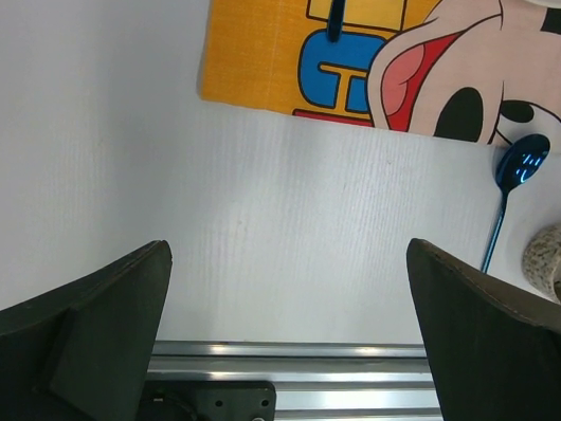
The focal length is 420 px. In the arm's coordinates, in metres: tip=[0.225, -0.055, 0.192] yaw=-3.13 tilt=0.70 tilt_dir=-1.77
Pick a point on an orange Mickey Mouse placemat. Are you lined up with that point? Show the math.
Orange Mickey Mouse placemat: pixel (440, 54)
Where the gripper would land if it went straight down: (250, 180)
Gap right in the image ≈ 0.150 m
Gap up in the image ≈ 0.096 m
Image right, in the arm's axes = (cos(yaw), sin(yaw)) = (cos(-3.13), sin(-3.13)) = (-1.000, -0.012)
Image up, in the arm's axes = (-sin(yaw), cos(yaw)) = (0.012, -1.000)
Move = gap right · image right + gap up · image up = 0.150 · (-1.000, -0.012) + 0.096 · (0.012, -1.000) = (-0.149, -0.098) m
New position = tip + move = (0.225, -0.055) + (-0.149, -0.098) = (0.076, -0.153) m
Length of the move = √((-0.149)² + (-0.098)²) = 0.178 m
Lined up (within 0.02 m)? 0.178 ≥ 0.02, so no
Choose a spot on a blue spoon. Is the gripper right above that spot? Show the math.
Blue spoon: pixel (525, 157)
Where the gripper would land if it went straight down: (250, 180)
Gap right in the image ≈ 0.224 m
Gap up in the image ≈ 0.015 m
Image right, in the arm's axes = (cos(yaw), sin(yaw)) = (cos(-3.13), sin(-3.13)) = (-1.000, -0.012)
Image up, in the arm's axes = (-sin(yaw), cos(yaw)) = (0.012, -1.000)
Move = gap right · image right + gap up · image up = 0.224 · (-1.000, -0.012) + 0.015 · (0.012, -1.000) = (-0.224, -0.018) m
New position = tip + move = (0.225, -0.055) + (-0.224, -0.018) = (0.001, -0.073) m
Length of the move = √((-0.224)² + (-0.018)²) = 0.225 m
Lined up (within 0.02 m)? 0.225 ≥ 0.02, so no
